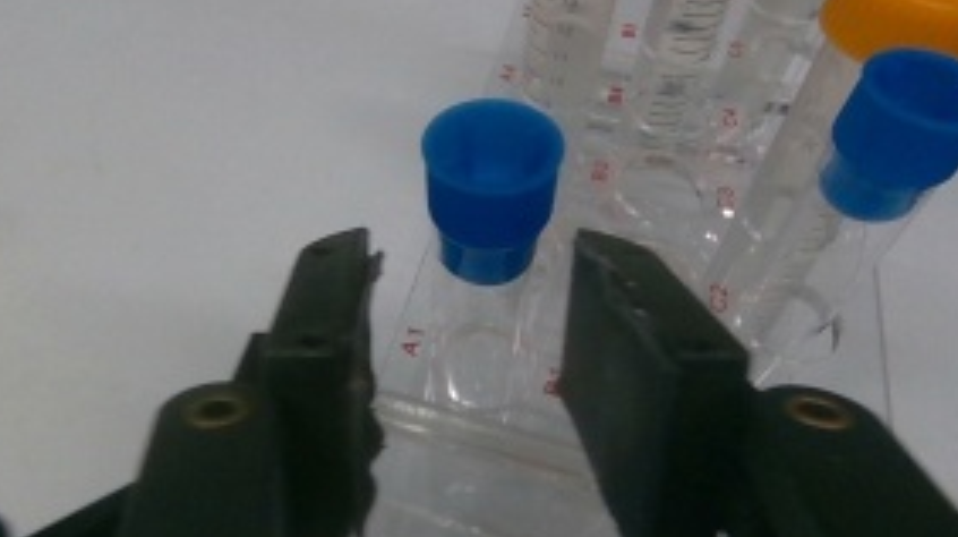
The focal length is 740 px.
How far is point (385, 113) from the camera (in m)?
0.26
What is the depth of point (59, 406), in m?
0.19
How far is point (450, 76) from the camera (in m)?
0.27
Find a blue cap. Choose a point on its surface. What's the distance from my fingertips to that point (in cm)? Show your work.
Where the fingertips would meet: pixel (454, 297), depth ~ 11.2 cm
Blue cap: pixel (490, 141), depth ~ 8.1 cm
Forward = object depth - fingertip depth = 8.1 - 11.2 = -3.1 cm
Right of the fingertips ~ 0.2 cm
Down from the fingertips ~ -1.9 cm
Total distance = sqrt(forward**2 + right**2 + down**2) = sqrt((-3.1)**2 + 0.2**2 + (-1.9)**2) = 3.6 cm
